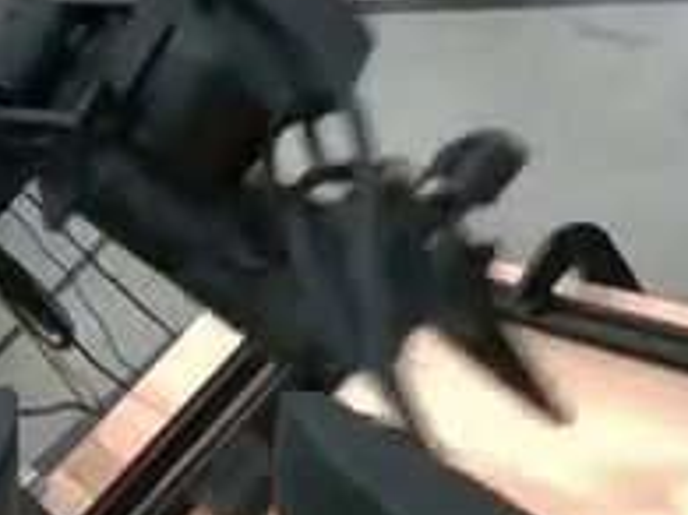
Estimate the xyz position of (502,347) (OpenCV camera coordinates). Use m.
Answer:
(0.058, 0.035, 0.480)

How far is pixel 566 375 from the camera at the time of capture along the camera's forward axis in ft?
2.56

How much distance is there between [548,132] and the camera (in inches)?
104.91

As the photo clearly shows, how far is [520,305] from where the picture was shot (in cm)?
82.0

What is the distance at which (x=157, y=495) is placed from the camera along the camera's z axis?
0.87 metres

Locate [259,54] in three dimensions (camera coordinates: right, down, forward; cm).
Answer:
(-3.0, -7.0, 40.0)

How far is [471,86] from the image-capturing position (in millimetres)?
2985

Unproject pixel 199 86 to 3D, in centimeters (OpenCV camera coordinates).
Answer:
(-5.1, -6.0, 40.5)

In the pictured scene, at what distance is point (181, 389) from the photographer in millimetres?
966

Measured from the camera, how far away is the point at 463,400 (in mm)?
808

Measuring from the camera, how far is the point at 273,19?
0.40m

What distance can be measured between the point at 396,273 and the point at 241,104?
79 mm

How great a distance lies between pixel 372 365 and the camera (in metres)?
0.42
